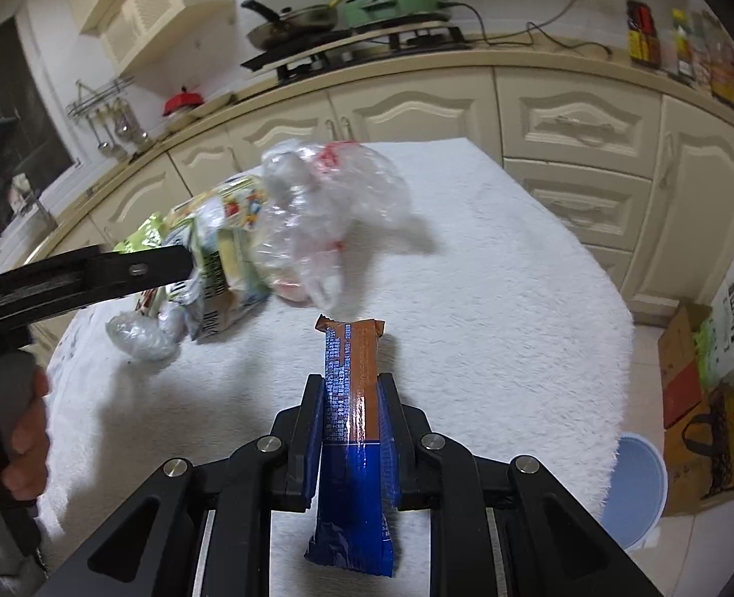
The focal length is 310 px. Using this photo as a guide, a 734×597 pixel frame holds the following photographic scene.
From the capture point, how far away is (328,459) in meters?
0.096

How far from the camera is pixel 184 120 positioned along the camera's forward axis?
1223 mm

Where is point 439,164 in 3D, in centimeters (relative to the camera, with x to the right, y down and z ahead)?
(6.3, -11.4, 24.4)

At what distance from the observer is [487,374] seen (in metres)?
0.114

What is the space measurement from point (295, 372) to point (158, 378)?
0.104 m

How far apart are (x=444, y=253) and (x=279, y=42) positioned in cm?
94.6

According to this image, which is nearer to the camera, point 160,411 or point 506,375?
point 506,375

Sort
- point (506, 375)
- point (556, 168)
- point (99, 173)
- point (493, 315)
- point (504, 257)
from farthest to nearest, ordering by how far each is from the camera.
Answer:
1. point (99, 173)
2. point (556, 168)
3. point (504, 257)
4. point (493, 315)
5. point (506, 375)

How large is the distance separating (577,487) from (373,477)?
0.234ft

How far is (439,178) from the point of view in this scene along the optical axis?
0.227m

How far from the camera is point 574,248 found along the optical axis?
14.8cm

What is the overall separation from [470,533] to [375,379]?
0.241 feet

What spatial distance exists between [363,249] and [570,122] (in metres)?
0.618

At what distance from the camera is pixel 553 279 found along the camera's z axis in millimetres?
136

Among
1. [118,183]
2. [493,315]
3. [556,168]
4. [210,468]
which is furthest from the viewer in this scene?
[118,183]

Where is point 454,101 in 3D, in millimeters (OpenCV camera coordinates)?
(195, -423, 558)

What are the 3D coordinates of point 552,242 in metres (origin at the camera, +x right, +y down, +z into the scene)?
(0.107, -0.032, 0.154)

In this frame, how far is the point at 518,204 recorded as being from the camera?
18.4 centimetres

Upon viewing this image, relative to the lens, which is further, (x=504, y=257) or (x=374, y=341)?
(x=504, y=257)

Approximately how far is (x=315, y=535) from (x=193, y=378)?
11.7 centimetres

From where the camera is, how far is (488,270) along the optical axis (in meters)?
0.152

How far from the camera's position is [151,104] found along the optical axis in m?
1.181

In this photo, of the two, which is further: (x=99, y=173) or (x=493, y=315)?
(x=99, y=173)
